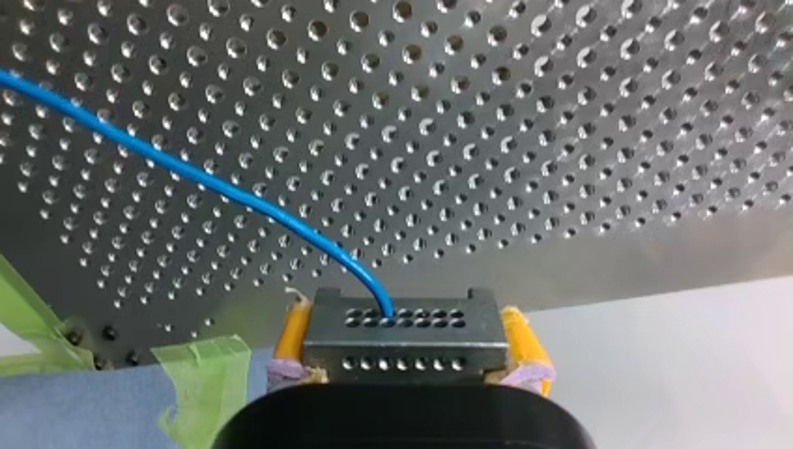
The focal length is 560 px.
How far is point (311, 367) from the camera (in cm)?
11.5
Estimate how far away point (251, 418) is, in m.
0.079
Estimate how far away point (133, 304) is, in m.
0.384
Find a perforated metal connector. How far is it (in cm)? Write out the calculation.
Pixel: (438, 343)
Opposite edges: (307, 335), (504, 335)
Apparent span = 504 - 307 = 197 px
True span ~ 4.0 cm
Distance from the camera = focal length * true span / apparent span = 560 * 4.0 / 197 = 11.4 cm
